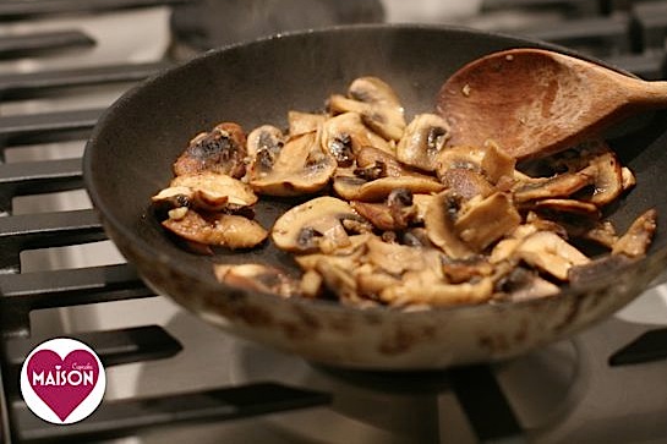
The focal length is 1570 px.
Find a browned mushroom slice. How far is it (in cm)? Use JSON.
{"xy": [437, 292], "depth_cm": 53.9}
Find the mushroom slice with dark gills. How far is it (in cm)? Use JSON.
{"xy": [382, 186], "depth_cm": 62.9}
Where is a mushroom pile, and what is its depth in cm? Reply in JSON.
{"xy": [398, 208], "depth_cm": 61.6}
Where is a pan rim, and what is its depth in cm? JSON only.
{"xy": [342, 307], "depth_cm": 50.5}
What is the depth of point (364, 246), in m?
0.590
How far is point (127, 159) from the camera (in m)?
0.625
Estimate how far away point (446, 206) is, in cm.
60.7
